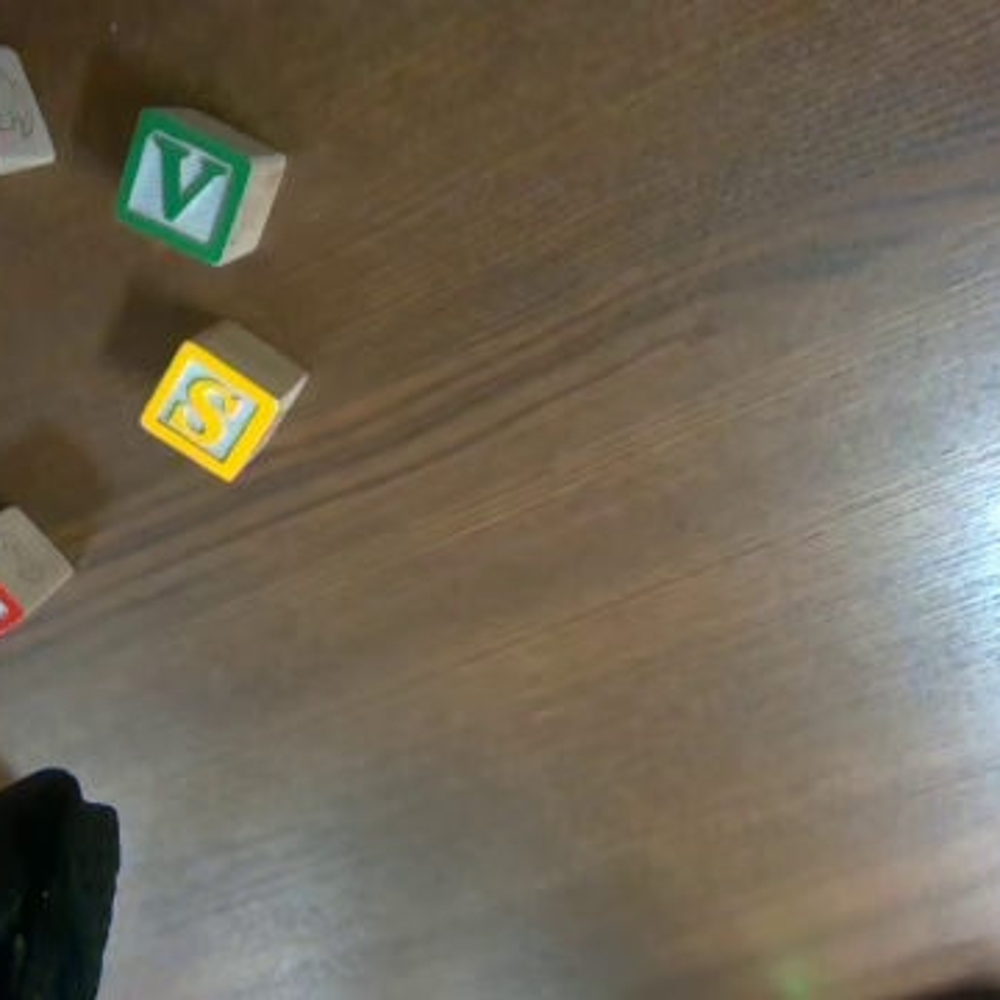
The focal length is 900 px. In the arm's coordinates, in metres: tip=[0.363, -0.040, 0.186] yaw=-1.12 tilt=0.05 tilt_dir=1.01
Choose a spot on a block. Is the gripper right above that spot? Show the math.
Block: at (204, 176)
Spot straight below the gripper: (555, 374)
Offset right in the image: about -0.089 m
Offset up in the image: about 0.059 m
Image right, in the arm's axes = (cos(yaw), sin(yaw)) = (cos(-1.12), sin(-1.12)) = (0.436, -0.900)
Image up, in the arm's axes = (-sin(yaw), cos(yaw)) = (0.900, 0.436)
Move = offset right * image right + offset up * image up = -0.089 * (0.436, -0.900) + 0.059 * (0.900, 0.436) = (0.014, 0.106) m
Goal = tip + move = (0.363, -0.040) + (0.014, 0.106) = (0.377, 0.066) m
Distance to move = sqrt(0.014^2 + 0.106^2) = 0.107 m
Lined up (within 0.02 m)? 0.107 >= 0.02, so no
